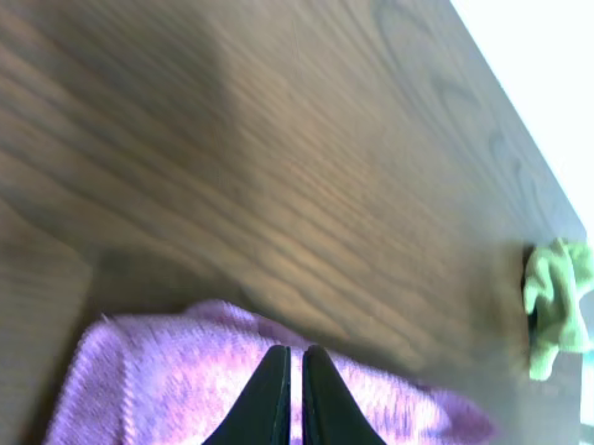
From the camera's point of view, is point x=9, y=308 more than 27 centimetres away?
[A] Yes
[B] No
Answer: [B]
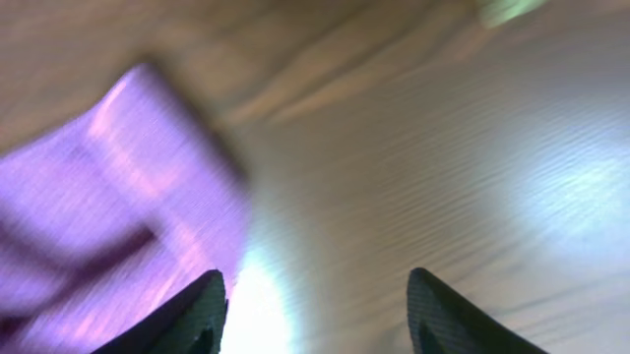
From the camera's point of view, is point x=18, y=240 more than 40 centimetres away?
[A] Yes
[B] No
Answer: [B]
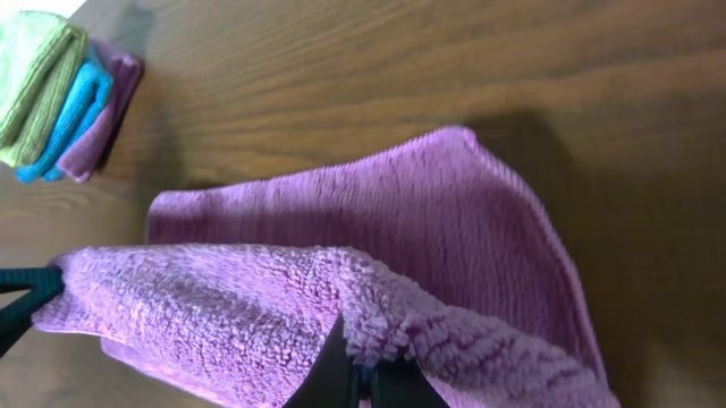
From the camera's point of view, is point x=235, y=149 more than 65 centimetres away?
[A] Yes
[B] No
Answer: [B]
